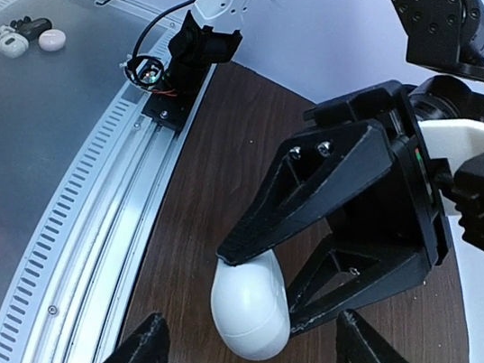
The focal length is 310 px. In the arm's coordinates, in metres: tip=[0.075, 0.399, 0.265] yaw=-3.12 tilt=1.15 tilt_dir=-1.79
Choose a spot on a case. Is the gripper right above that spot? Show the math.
Case: pixel (248, 307)
Going straight down, the gripper lands at: (252, 329)
Gap right in the picture ≈ -0.003 m
Gap up in the picture ≈ 0.007 m
Picture right, in the arm's axes = (cos(yaw), sin(yaw)) = (cos(-3.12), sin(-3.12)) = (-1.000, -0.022)
Picture up, in the arm's axes = (-sin(yaw), cos(yaw)) = (0.022, -1.000)
Move = gap right × picture right + gap up × picture up = -0.003 × (-1.000, -0.022) + 0.007 × (0.022, -1.000) = (0.003, -0.007) m
Target = tip + move = (0.075, 0.399) + (0.003, -0.007) = (0.078, 0.392) m
Length of the move = √(0.003² + (-0.007)²) = 0.008 m
Lined up (within 0.02 m)? 0.008 < 0.02, so yes
